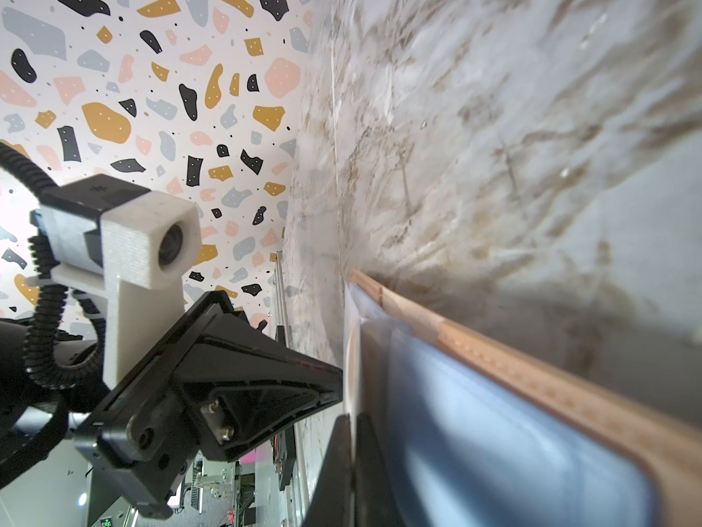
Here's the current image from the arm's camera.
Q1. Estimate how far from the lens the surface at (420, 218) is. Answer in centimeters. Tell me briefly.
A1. The surface at (420, 218) appears at a camera distance of 12.0 centimeters.

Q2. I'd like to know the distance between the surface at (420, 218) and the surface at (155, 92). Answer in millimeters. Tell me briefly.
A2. distance from the surface at (420, 218) to the surface at (155, 92) is roughly 557 millimeters

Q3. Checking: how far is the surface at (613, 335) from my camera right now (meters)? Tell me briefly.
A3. The distance between the lens and the surface at (613, 335) is 0.055 meters.

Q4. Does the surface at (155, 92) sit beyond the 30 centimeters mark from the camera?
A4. Yep

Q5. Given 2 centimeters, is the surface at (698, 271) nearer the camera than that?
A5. Nope

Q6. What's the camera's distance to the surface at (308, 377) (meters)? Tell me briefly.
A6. The distance between the lens and the surface at (308, 377) is 0.146 meters.

